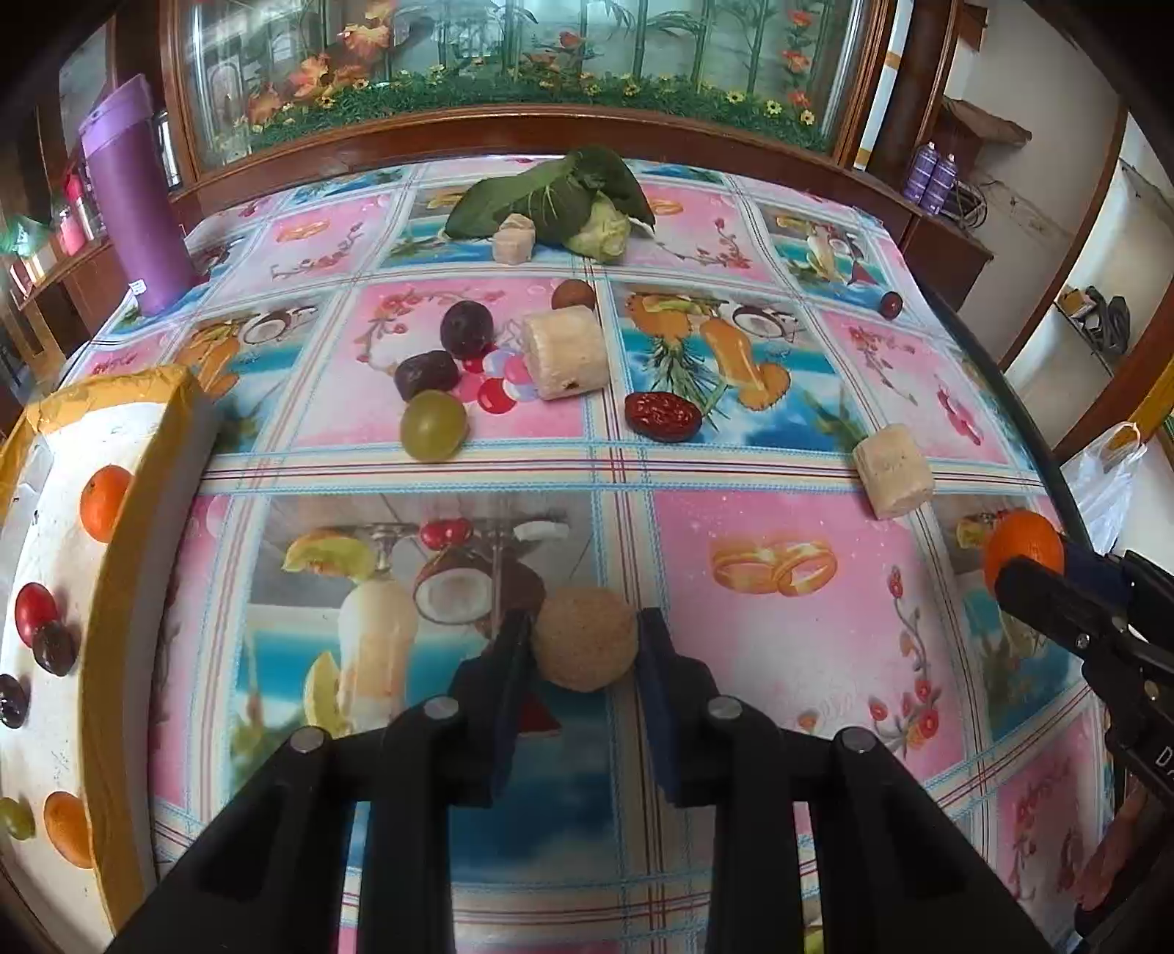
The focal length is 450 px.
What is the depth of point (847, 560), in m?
0.152
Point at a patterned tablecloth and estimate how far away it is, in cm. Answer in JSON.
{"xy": [771, 646], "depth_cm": 13.2}
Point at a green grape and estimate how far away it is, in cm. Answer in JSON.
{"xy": [434, 424], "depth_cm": 14.7}
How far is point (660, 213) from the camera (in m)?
0.292
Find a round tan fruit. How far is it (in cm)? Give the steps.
Location: (584, 637)
Endpoints: (585, 585), (585, 693)
Apparent size = 693 − 585 = 108 px
Real size ≈ 2.9 cm
Distance from the camera = focal length × real size / apparent size = 450 × 2.9 / 108 = 12.1 cm
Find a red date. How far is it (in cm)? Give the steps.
Location: (662, 417)
Endpoints: (624, 417), (704, 417)
Apparent size = 704 − 624 = 80 px
Real size ≈ 3.1 cm
Distance from the camera = focal length × real size / apparent size = 450 × 3.1 / 80 = 17.4 cm
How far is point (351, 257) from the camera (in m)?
0.247
